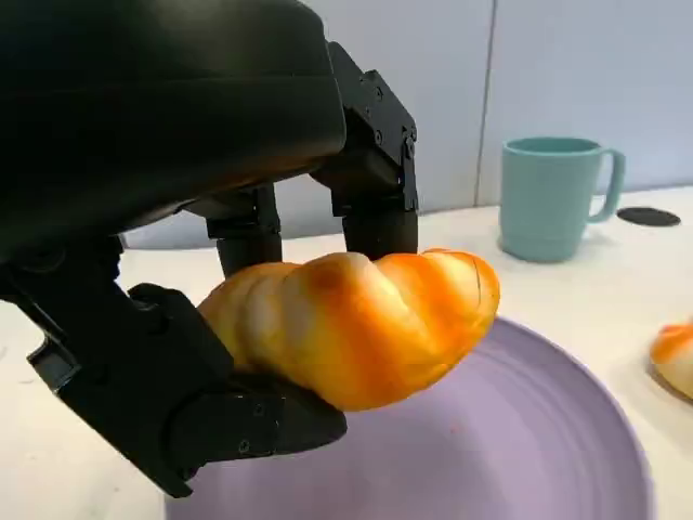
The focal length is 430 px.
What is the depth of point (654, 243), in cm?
33.2
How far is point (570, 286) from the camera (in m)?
0.290
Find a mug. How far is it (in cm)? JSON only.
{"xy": [552, 195], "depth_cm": 27.9}
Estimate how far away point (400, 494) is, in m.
0.163
